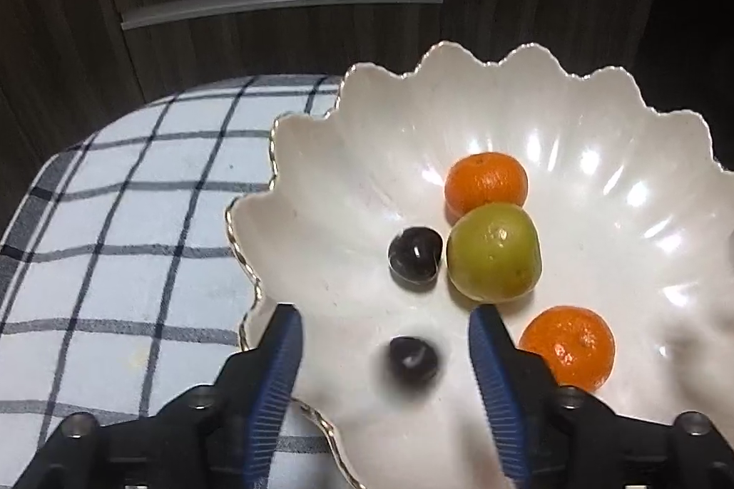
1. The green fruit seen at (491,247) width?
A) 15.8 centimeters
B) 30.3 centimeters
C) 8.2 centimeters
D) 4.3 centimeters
D
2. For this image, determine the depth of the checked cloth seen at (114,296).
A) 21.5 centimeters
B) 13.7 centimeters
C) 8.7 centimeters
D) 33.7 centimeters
A
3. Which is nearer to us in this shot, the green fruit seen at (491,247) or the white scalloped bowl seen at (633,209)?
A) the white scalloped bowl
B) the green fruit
B
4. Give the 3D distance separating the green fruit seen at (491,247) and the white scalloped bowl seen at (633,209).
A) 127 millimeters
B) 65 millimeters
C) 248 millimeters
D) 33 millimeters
A
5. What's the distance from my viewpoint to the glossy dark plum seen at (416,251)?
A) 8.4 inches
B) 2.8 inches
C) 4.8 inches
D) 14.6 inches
A
